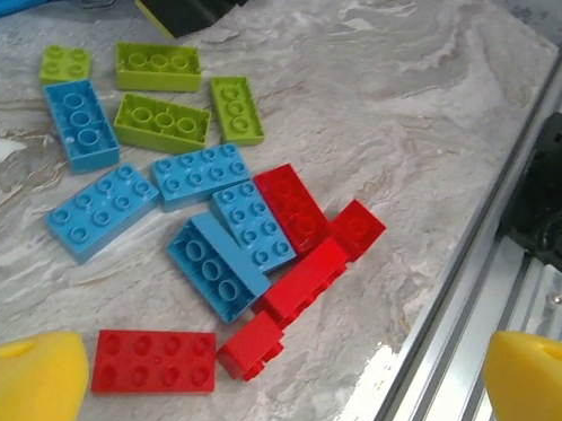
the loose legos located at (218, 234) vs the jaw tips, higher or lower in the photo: higher
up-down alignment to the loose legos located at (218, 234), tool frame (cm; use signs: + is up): -7.1
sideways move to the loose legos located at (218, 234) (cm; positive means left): 4.0
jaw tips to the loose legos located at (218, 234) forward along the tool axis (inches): 6.6
